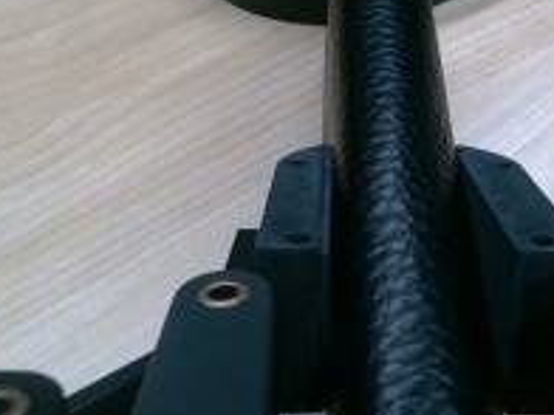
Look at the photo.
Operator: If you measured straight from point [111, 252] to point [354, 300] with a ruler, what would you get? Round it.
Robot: About 13 centimetres.
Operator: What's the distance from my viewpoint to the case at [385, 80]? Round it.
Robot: Its depth is about 11 centimetres.
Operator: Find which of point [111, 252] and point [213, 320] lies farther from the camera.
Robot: I think point [111, 252].
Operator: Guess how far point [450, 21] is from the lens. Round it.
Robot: Point [450, 21] sits about 25 centimetres away.
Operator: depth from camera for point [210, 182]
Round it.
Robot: About 21 centimetres.
